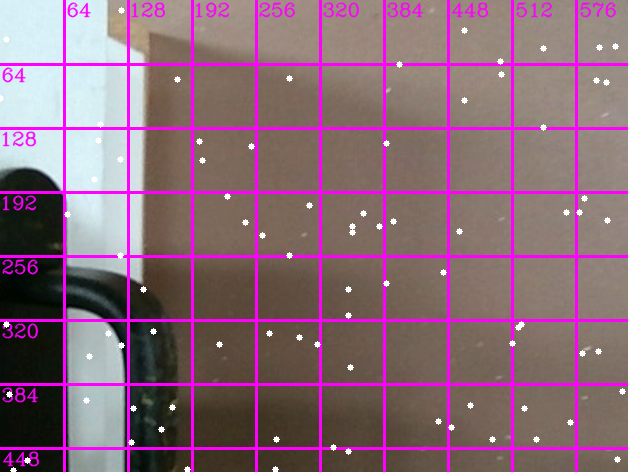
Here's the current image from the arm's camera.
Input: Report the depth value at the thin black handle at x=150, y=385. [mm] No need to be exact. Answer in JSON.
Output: {"answer_mm": 138}
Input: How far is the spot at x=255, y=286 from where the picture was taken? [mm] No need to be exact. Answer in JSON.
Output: {"answer_mm": 299}
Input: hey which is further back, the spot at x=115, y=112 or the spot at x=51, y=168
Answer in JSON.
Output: {"answer": "spot at x=115, y=112"}
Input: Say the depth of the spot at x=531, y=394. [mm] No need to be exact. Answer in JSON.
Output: {"answer_mm": 275}
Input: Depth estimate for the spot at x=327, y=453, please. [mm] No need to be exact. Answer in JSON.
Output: {"answer_mm": 295}
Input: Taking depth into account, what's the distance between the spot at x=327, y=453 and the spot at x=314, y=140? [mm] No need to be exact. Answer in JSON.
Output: {"answer_mm": 137}
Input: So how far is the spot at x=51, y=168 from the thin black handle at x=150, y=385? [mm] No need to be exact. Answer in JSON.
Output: {"answer_mm": 65}
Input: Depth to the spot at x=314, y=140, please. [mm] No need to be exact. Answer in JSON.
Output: {"answer_mm": 292}
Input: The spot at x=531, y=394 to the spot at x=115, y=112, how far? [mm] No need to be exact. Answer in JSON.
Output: {"answer_mm": 205}
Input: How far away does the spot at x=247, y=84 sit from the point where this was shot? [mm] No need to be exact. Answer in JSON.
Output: {"answer_mm": 297}
